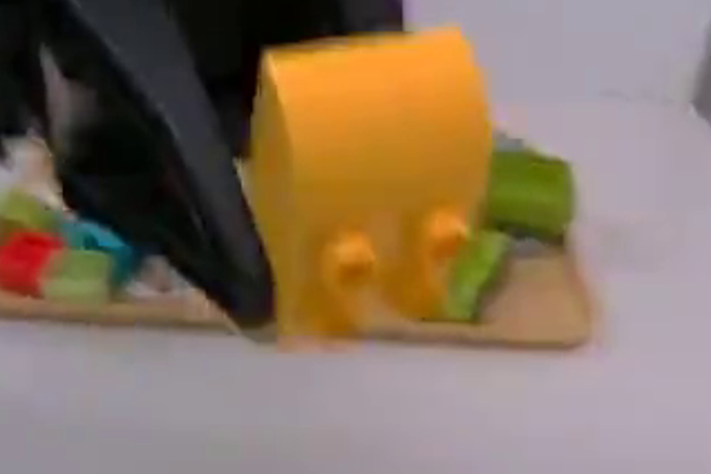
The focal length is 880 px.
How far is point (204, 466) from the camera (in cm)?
42.6
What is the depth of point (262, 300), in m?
0.14
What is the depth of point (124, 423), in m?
0.44
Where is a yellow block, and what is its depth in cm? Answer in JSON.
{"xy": [372, 133], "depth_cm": 12.9}
